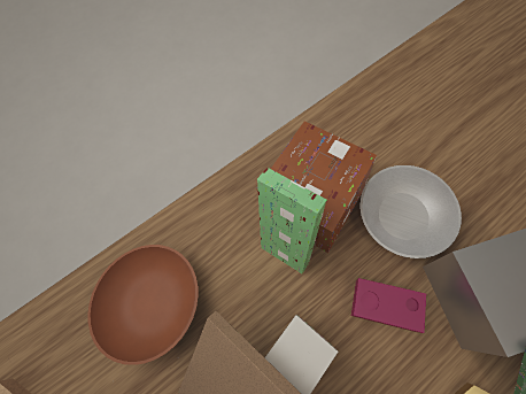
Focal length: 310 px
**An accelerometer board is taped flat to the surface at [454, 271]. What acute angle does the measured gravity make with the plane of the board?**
0 degrees

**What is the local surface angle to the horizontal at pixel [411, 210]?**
0 degrees

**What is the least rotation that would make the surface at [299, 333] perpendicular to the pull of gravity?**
0 degrees

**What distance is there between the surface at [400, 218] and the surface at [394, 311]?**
12.3 cm

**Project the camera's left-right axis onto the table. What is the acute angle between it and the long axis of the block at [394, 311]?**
15 degrees

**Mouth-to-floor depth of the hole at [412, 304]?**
0.5 cm

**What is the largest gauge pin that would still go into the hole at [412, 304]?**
1.4 cm

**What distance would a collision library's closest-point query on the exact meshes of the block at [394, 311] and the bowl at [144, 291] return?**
18.5 cm

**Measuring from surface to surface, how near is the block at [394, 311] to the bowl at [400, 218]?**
3.6 cm

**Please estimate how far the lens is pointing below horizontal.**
67 degrees

